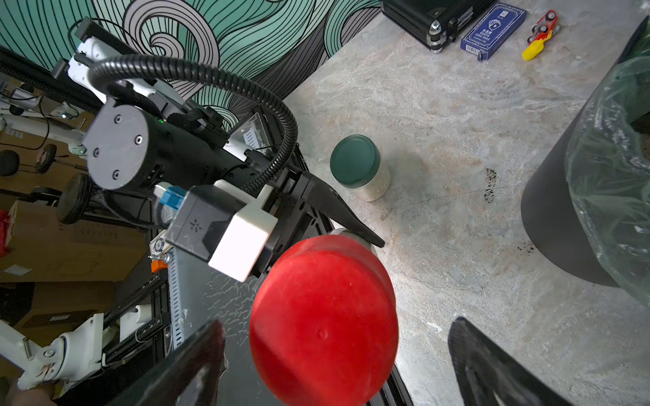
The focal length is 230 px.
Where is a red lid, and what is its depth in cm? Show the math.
Location: (323, 316)
Edge pixels: (250, 320), (397, 320)
Size in the image = 397 − 250 = 147 px
Actual size ≈ 5.9 cm
Distance = focal length × actual size ÷ size in the image = 230 × 5.9 ÷ 147 = 9.2 cm
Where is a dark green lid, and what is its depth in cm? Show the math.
Location: (355, 158)
Edge pixels: (337, 144), (371, 178)
Size in the image = √((371 − 337)² + (178 − 144)²) = 48 px
Actual size ≈ 8.2 cm
Distance = focal length × actual size ÷ size in the image = 230 × 8.2 ÷ 48 = 39.3 cm
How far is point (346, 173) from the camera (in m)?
0.37
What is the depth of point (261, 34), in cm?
54.6
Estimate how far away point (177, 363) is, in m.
0.07
